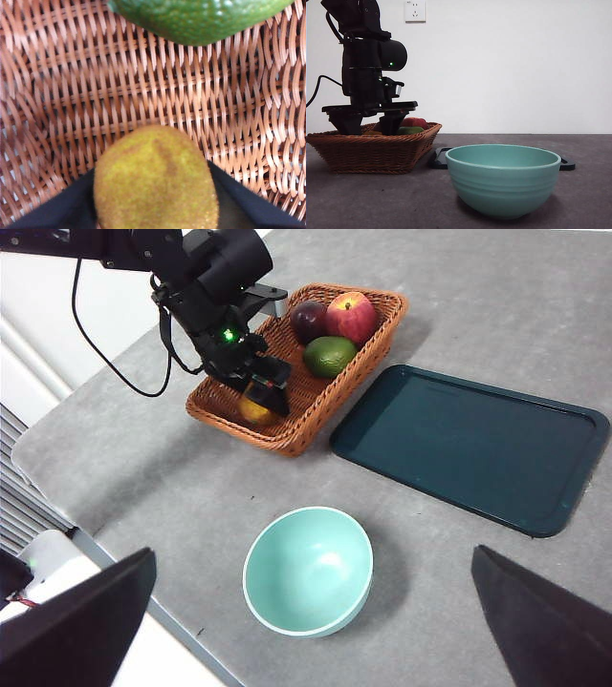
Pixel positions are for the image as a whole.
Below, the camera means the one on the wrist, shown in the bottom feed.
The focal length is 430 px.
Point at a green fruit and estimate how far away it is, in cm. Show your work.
Location: (330, 355)
Edges: (310, 372), (343, 337)
Span in the image = sqrt((343 - 310)^2 + (372 - 337)^2) = 48 px
Actual span: about 6.2 cm
Depth = focal length * actual span / span in the image = 430 * 6.2 / 48 = 55.5 cm
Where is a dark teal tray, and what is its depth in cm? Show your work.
Location: (470, 444)
Edges: (364, 393), (587, 483)
Span in the image = sqrt((587 - 364)^2 + (483 - 393)^2) = 240 px
Actual span: about 26.9 cm
Depth = focal length * actual span / span in the image = 430 * 26.9 / 240 = 48.2 cm
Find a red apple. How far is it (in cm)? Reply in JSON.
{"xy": [351, 317], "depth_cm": 56.0}
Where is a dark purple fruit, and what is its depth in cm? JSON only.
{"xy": [309, 321], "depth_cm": 59.8}
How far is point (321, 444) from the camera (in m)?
0.537
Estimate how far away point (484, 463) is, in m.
0.450
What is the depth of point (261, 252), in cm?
42.6
